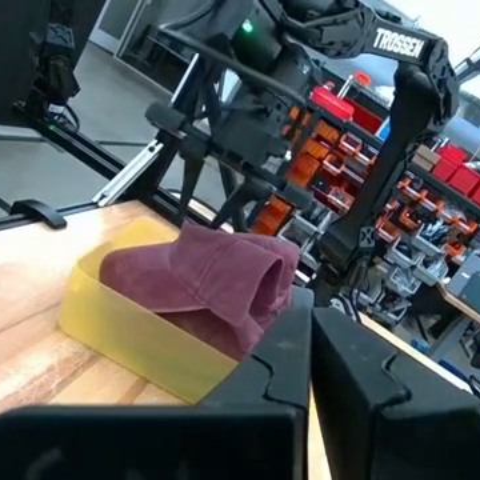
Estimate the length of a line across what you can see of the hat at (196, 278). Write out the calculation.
Physical size ≈ 9.1 cm
Edge pixels: (172, 322), (224, 232)
Apparent size = √((224 - 172)² + (322 - 232)²) = 104 px
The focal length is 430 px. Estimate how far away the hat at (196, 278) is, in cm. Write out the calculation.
Depth = focal length × physical size / apparent size = 430 × 9.1 / 104 = 37.6 cm
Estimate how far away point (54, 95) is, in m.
0.722
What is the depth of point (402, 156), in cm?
62.9
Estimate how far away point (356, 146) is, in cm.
213.6
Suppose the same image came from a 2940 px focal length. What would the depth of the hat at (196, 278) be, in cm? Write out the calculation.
Depth = focal length × physical size / apparent size = 2940 × 9.1 / 104 = 257.2 cm
